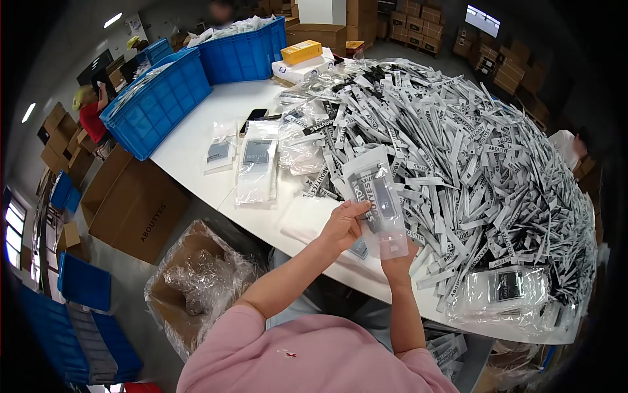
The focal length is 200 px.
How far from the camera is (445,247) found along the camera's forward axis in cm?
43.9

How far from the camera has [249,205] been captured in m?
0.578

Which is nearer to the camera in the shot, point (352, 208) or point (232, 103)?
point (352, 208)

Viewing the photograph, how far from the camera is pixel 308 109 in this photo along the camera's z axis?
2.010ft

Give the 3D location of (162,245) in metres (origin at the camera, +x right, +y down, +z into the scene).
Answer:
(-1.177, 0.398, 1.236)

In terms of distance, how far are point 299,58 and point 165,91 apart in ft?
2.326

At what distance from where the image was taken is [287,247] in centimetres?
50.2

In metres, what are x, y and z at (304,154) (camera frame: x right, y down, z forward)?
(-0.018, -0.118, 0.576)

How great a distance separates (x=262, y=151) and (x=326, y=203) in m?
0.269

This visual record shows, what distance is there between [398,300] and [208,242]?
843 millimetres

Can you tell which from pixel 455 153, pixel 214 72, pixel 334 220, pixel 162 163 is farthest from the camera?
pixel 214 72

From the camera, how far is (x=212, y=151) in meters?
0.685

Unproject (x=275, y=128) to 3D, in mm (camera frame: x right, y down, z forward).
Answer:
(-125, -237, 680)

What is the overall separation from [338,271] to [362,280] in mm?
68

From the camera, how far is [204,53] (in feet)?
2.877

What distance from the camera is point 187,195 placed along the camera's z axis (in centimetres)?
129.4

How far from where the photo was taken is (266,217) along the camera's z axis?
56.2cm

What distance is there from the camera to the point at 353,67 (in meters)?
0.850

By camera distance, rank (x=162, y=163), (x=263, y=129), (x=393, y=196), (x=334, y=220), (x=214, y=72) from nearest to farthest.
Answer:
(x=393, y=196)
(x=334, y=220)
(x=263, y=129)
(x=162, y=163)
(x=214, y=72)

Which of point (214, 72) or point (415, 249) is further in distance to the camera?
point (214, 72)

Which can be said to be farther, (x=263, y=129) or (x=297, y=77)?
(x=297, y=77)

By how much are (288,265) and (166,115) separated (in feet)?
3.293

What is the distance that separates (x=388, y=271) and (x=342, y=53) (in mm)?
2607
